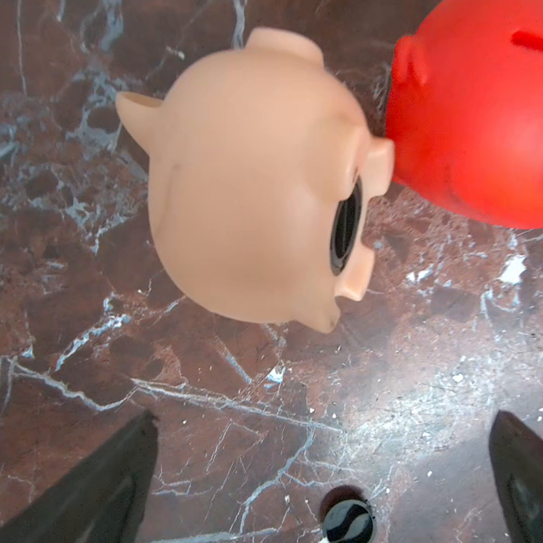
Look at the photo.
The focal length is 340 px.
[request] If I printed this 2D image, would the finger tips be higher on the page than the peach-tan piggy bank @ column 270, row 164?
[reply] No
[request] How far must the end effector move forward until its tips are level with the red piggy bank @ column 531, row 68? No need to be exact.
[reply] ~7 cm
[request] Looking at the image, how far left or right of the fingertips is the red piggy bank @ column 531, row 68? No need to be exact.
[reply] 8 cm to the right
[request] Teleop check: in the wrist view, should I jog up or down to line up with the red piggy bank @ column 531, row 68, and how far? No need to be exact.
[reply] 9 cm up
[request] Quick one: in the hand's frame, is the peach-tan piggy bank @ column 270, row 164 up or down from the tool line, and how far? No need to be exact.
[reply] 6 cm up
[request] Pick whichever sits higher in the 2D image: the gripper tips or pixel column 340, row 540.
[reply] The gripper tips
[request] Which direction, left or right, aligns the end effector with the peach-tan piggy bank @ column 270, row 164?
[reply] Left
